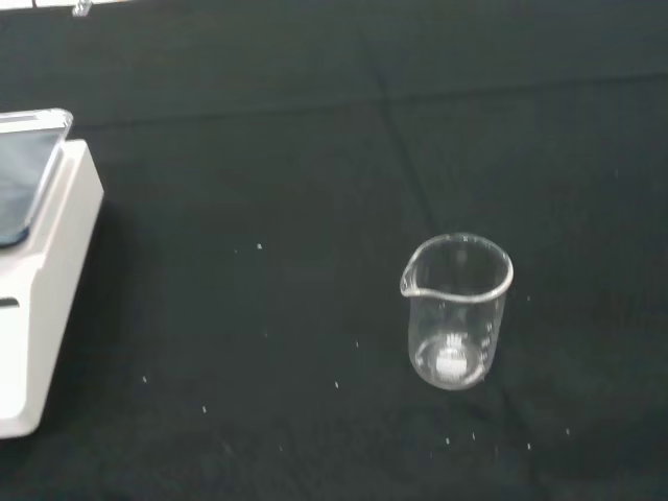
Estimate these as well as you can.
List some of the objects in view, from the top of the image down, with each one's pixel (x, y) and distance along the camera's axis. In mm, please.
white digital scale: [40, 273], 370 mm
clear glass beaker: [456, 286], 367 mm

